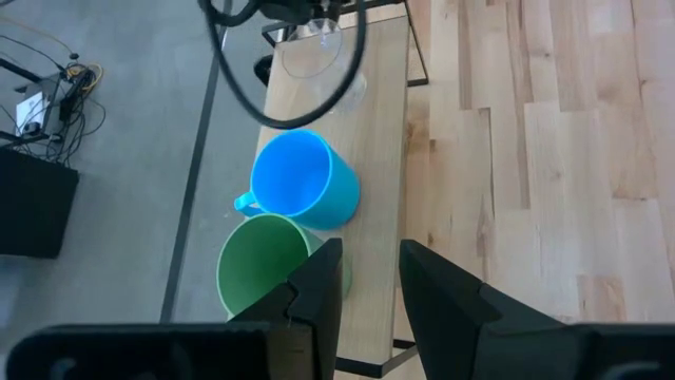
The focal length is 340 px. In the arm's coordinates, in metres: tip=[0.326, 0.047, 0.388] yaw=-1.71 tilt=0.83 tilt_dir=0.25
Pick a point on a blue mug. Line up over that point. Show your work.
Blue mug: pixel (306, 188)
Spot straight below the gripper: (464, 319)
Gap right in the picture: about -0.146 m
Gap up in the picture: about 0.139 m
Picture right, in the arm's axes = (cos(yaw), sin(yaw)) = (cos(-1.71), sin(-1.71)) = (-0.139, -0.990)
Picture up, in the arm's axes = (-sin(yaw), cos(yaw)) = (0.990, -0.139)
Move = gap right * picture right + gap up * picture up = -0.146 * (-0.139, -0.990) + 0.139 * (0.990, -0.139) = (0.158, 0.125) m
Target = tip + move = (0.326, 0.047) + (0.158, 0.125) = (0.484, 0.172) m
Length of the move = sqrt(0.158^2 + 0.125^2) = 0.201 m
Lined up already (within 0.02 m)? 0.201 >= 0.02, so no
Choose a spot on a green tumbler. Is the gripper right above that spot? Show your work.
Green tumbler: pixel (268, 247)
Spot straight below the gripper: (464, 319)
Gap right in the picture: about -0.147 m
Gap up in the picture: about 0.052 m
Picture right, in the arm's axes = (cos(yaw), sin(yaw)) = (cos(-1.71), sin(-1.71)) = (-0.139, -0.990)
Picture up, in the arm's axes = (-sin(yaw), cos(yaw)) = (0.990, -0.139)
Move = gap right * picture right + gap up * picture up = -0.147 * (-0.139, -0.990) + 0.052 * (0.990, -0.139) = (0.072, 0.138) m
Target = tip + move = (0.326, 0.047) + (0.072, 0.138) = (0.398, 0.185) m
Length of the move = sqrt(0.072^2 + 0.138^2) = 0.156 m
Lined up (within 0.02 m)? 0.156 >= 0.02, so no
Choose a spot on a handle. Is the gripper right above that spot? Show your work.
Handle: pixel (245, 201)
Spot straight below the gripper: (464, 319)
Gap right in the picture: about -0.182 m
Gap up in the picture: about 0.106 m
Picture right, in the arm's axes = (cos(yaw), sin(yaw)) = (cos(-1.71), sin(-1.71)) = (-0.139, -0.990)
Picture up, in the arm's axes = (-sin(yaw), cos(yaw)) = (0.990, -0.139)
Move = gap right * picture right + gap up * picture up = -0.182 * (-0.139, -0.990) + 0.106 * (0.990, -0.139) = (0.130, 0.165) m
Target = tip + move = (0.326, 0.047) + (0.130, 0.165) = (0.456, 0.212) m
Length of the move = sqrt(0.130^2 + 0.165^2) = 0.210 m
Lined up (within 0.02 m)? 0.210 >= 0.02, so no
